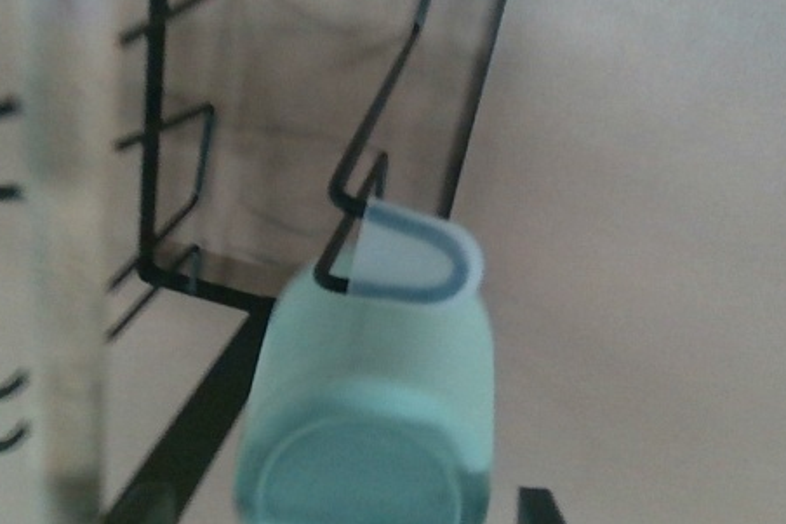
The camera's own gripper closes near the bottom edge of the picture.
In the end effector's frame, what displacement reaches the grey-tipped prong at pixel column 400, row 256 (millimeters)? Return JSON. Use signs: + is left and up and forward. -> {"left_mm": -12, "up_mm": 65, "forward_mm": -23}
gripper-frame offset to the mint green cup at pixel column 367, row 455 (millimeters)? Return JSON. Count left and up and forward as positive. -> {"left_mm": -5, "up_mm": 28, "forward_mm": -35}
